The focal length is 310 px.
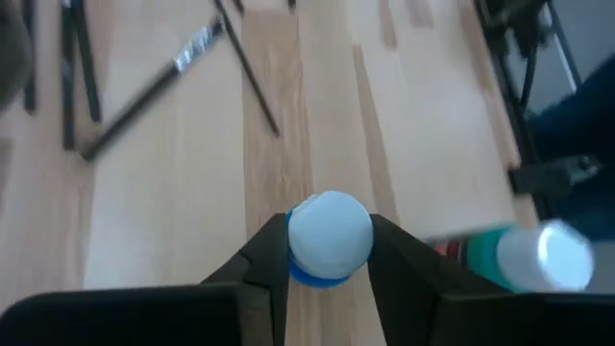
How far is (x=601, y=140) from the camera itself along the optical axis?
643 mm

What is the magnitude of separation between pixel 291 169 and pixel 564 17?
89.19 inches

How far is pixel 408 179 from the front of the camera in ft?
0.771

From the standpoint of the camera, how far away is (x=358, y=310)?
198 mm

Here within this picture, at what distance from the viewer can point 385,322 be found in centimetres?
9.3

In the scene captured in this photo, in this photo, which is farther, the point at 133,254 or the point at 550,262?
the point at 133,254

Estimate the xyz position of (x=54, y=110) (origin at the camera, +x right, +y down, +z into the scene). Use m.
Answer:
(-0.157, -0.041, 0.190)

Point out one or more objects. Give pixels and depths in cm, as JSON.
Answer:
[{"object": "teal bottle", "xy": [524, 259], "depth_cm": 13.0}]

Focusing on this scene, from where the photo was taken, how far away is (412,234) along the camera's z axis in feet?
0.730

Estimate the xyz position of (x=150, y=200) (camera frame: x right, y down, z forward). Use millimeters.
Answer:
(-96, 15, 188)

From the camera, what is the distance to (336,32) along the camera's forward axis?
0.855 feet

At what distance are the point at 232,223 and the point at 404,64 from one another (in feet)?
0.638

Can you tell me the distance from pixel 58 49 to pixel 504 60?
1.188ft

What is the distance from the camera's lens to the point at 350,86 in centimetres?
24.7

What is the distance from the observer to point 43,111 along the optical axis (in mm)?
188

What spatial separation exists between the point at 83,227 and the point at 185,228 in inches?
2.18

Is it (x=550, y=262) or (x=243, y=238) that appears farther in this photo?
(x=243, y=238)

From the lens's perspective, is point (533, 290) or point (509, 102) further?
point (509, 102)
